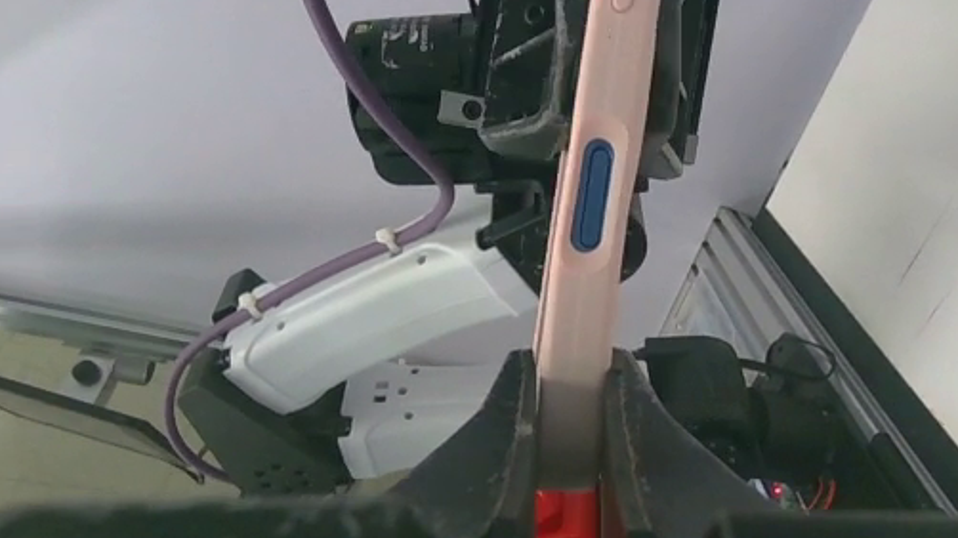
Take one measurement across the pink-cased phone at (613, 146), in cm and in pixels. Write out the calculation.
Real size ≈ 1.3 cm
Endpoints: (569, 140), (641, 151)
Size in pixels = √((641 - 569)² + (151 - 140)²) = 73 px
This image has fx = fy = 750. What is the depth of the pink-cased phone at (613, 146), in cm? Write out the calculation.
Distance from the camera = focal length · real size / size in pixels = 750 · 1.3 / 73 = 13.4 cm
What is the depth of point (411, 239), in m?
0.37
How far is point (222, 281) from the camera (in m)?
0.75
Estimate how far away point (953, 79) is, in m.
0.50
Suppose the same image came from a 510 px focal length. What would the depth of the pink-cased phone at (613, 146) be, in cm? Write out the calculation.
Distance from the camera = focal length · real size / size in pixels = 510 · 1.3 / 73 = 9.1 cm
